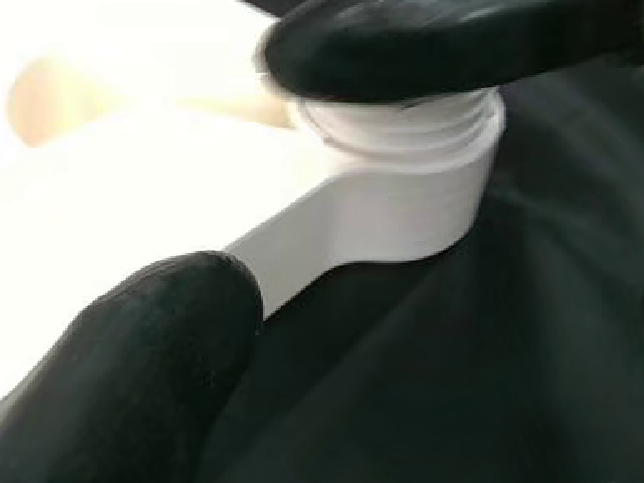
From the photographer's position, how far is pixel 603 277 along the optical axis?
0.596 ft

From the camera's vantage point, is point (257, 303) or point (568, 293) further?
point (568, 293)

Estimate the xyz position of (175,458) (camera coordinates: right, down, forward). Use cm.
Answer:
(-1.5, 2.3, 7.5)

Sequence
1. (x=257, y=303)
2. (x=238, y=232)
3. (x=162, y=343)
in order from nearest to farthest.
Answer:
(x=162, y=343), (x=257, y=303), (x=238, y=232)

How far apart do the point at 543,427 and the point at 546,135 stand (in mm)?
109

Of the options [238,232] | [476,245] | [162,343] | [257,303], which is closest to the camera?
[162,343]

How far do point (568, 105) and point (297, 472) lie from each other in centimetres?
16.1

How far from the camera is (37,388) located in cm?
6.7

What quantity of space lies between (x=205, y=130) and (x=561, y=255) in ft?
0.337

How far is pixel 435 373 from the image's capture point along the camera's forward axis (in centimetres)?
16.1

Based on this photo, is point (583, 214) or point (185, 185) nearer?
point (185, 185)

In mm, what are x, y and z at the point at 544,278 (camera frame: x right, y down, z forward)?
(61, 10, 181)

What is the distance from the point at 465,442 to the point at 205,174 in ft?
0.266

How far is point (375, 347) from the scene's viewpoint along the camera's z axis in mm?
167

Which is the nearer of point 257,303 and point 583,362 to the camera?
point 257,303

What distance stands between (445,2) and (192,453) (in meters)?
0.074

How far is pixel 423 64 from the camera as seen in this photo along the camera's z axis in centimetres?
10.9

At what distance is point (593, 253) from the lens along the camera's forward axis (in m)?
0.188

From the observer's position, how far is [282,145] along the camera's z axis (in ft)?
0.508

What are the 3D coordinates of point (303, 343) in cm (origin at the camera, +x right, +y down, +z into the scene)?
(-0.4, 2.5, 16.8)

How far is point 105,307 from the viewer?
0.253 ft

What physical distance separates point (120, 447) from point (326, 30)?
7.6cm

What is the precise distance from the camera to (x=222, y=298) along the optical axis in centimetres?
9.0
